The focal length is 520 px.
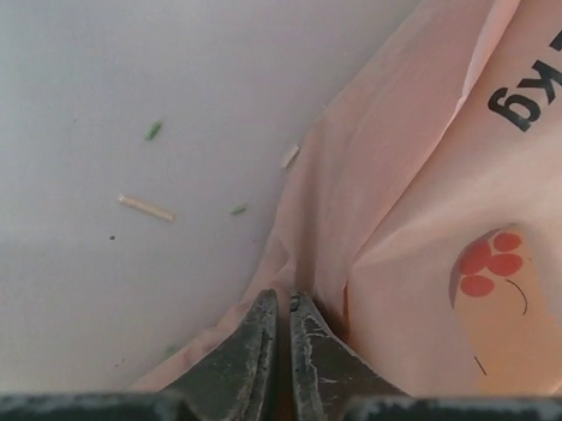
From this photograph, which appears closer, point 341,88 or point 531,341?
point 531,341

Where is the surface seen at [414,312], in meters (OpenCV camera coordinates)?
(0.034, 0.026, 0.127)

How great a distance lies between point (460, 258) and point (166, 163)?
0.261 feet

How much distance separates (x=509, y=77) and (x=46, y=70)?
0.348ft

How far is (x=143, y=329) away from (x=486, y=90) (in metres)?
0.113

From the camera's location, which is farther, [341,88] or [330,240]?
[341,88]

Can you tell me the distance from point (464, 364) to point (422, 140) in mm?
59

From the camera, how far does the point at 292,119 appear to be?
149 mm

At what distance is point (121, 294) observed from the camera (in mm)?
145

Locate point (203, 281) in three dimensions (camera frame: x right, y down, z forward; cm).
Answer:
(-2.3, 2.2, 15.5)

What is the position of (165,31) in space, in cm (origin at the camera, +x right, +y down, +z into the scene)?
(-2.8, -4.3, 12.7)

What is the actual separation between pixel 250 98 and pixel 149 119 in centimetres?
2.8

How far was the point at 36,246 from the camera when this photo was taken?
5.16 inches

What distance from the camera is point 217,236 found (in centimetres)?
15.2

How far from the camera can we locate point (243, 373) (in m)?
0.085

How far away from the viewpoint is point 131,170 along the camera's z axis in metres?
0.135

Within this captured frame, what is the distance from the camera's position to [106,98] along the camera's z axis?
4.97 inches

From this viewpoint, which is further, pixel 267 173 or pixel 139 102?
pixel 267 173

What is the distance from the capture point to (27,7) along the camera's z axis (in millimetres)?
113

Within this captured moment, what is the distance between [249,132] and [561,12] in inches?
3.19

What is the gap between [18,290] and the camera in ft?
0.436
